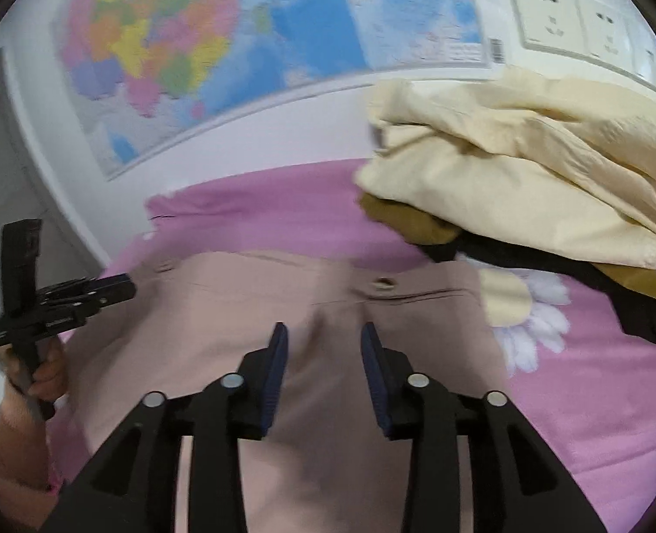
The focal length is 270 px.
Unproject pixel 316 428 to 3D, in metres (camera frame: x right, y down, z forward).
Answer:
(-0.006, 0.098, 0.141)

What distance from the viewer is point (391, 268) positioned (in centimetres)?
26.7

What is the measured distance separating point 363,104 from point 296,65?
3.88 inches

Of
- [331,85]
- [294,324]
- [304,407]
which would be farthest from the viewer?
[331,85]

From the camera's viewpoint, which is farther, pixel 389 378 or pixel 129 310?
pixel 129 310

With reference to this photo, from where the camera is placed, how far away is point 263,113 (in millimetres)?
328

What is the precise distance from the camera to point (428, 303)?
0.599 ft

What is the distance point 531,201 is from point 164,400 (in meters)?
0.231

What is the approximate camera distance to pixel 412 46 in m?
0.203

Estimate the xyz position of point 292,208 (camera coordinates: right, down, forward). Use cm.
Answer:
(-5.4, -8.8, 39.9)

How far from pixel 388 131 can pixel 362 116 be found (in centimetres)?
8.1

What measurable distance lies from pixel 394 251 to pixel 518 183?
14.9 centimetres

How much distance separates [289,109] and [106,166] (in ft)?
2.141

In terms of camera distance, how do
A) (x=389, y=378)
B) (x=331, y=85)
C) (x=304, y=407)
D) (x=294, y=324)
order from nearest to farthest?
1. (x=389, y=378)
2. (x=304, y=407)
3. (x=294, y=324)
4. (x=331, y=85)

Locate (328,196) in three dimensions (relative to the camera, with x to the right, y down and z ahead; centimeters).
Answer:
(0.1, -9.8, 36.9)

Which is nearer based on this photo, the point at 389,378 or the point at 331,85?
the point at 389,378

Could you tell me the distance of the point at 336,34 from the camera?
0.216 metres

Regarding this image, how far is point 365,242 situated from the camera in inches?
12.18

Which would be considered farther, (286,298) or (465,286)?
(286,298)

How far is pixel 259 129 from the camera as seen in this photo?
1.151 feet

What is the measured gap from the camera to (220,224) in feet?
1.478

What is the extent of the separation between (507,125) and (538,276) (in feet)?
0.419

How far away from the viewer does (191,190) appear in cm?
48.7
